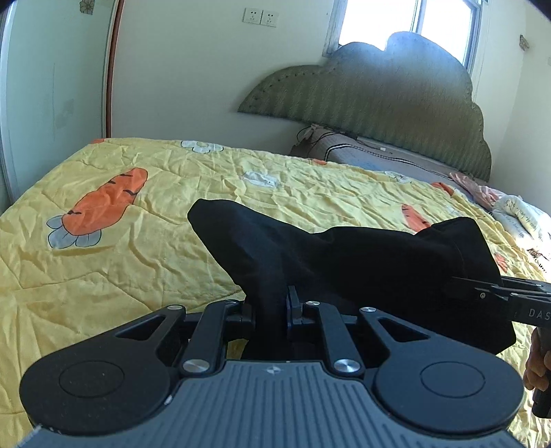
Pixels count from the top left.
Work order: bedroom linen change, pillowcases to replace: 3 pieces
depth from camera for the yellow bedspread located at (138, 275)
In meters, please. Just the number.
0.239

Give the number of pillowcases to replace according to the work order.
3 pieces

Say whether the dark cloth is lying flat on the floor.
No, it is held up above the bed.

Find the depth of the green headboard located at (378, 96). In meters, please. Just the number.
1.234

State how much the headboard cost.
Can't tell from the photo

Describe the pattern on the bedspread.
Orange and pale blue printed motifs

